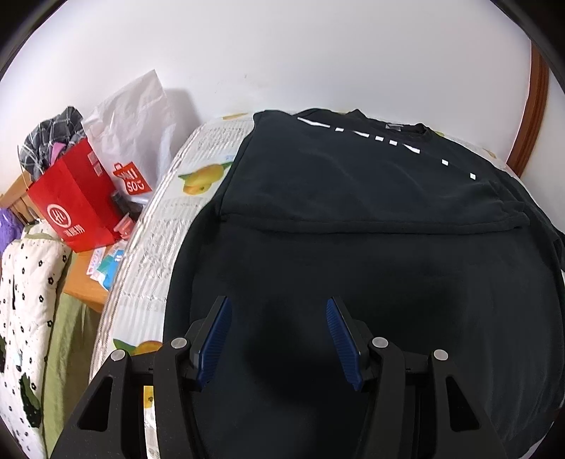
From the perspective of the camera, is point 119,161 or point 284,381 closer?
point 284,381

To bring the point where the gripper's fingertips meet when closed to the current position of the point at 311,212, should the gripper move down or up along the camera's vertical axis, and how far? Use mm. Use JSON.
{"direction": "up", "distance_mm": 66}

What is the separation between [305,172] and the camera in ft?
0.813

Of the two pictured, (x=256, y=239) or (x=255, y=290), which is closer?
(x=255, y=290)

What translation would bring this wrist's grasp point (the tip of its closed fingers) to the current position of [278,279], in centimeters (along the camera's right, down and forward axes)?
(-0.1, -0.7, 4.0)

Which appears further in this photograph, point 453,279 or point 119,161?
point 119,161

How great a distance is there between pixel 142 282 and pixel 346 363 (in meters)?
0.199

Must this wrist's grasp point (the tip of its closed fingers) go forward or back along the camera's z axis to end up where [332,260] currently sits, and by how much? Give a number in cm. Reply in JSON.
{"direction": "forward", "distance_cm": 5.0}

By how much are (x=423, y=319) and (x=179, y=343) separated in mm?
174

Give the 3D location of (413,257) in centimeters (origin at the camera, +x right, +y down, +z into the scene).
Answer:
(12.5, 1.3, 17.6)

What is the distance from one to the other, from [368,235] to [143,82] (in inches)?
18.82

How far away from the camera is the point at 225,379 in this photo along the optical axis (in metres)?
0.129

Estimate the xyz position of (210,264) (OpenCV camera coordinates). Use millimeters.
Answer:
(-59, 18, 177)

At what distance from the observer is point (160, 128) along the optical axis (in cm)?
36.0

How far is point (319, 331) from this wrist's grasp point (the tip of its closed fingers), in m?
0.044

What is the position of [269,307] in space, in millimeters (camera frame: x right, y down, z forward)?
(-7, 48, 158)

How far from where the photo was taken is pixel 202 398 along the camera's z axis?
121 millimetres

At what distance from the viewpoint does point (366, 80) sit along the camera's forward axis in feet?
1.116

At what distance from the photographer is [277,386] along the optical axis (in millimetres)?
124

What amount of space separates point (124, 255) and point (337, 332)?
24.1 centimetres

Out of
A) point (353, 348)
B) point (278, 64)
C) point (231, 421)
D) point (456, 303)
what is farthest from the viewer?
point (278, 64)

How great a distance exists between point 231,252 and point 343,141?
9.34 inches

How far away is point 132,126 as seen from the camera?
1.021 feet

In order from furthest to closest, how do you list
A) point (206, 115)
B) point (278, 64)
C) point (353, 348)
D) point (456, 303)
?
point (206, 115), point (278, 64), point (456, 303), point (353, 348)

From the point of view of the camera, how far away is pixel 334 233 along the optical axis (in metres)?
0.197

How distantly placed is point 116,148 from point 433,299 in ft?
1.818

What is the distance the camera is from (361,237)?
7.60 inches
